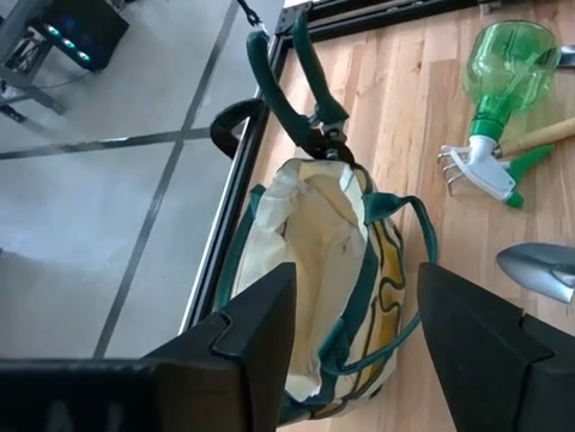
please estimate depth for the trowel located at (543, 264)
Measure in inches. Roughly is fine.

about 14 inches

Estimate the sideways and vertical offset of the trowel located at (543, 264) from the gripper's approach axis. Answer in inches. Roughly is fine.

7 inches right; 4 inches down

